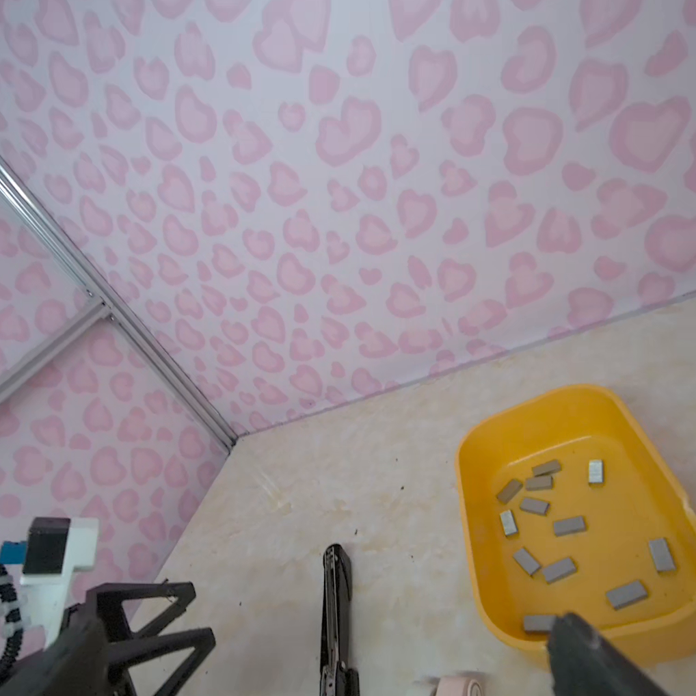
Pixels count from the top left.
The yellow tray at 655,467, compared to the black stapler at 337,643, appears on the right side in the image.
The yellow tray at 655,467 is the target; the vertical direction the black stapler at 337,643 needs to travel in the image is up.
